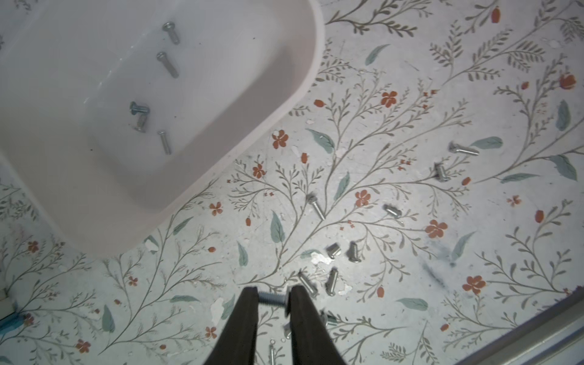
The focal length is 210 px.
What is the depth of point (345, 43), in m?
0.182
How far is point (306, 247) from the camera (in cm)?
20.6
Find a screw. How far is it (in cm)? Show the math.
Pixel: (333, 275)
Endpoints: (329, 295), (333, 267)
Span in pixels = sqrt((333 - 329)**2 + (295 - 267)**2) = 28 px
Actual span ~ 2.6 cm
Distance from the camera = focal length * actual span / span in pixels = 210 * 2.6 / 28 = 19.5 cm
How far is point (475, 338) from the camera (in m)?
0.201
